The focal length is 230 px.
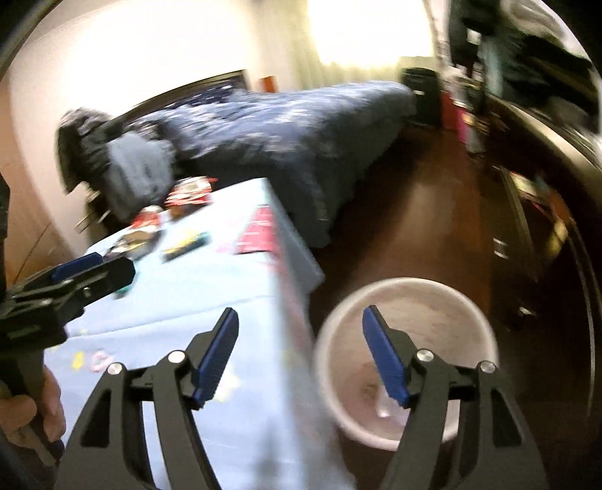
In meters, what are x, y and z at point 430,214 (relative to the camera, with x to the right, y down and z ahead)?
(0.654, -0.186, 1.040)

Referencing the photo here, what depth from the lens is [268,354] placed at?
0.175 metres

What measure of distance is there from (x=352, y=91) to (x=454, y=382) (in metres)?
1.141

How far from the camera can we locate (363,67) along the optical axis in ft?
7.248

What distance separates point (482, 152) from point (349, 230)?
150.6cm

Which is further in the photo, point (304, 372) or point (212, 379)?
point (304, 372)

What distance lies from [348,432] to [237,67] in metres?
3.514

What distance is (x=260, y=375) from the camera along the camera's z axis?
0.528ft

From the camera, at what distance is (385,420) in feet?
1.046

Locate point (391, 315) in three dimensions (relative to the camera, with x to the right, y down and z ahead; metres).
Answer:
(0.139, 0.100, 0.330)

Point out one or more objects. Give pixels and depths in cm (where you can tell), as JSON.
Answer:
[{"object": "dark wooden dresser", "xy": [546, 211]}, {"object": "pinkish-white trash bin", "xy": [432, 318], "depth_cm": 30.4}]

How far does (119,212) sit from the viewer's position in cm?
69.7

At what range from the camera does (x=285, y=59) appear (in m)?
2.635

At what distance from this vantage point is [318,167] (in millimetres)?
663

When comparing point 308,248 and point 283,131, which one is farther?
point 308,248

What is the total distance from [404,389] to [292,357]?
5.22 inches

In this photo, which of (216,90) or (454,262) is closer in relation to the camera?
(454,262)

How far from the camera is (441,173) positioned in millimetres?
1329
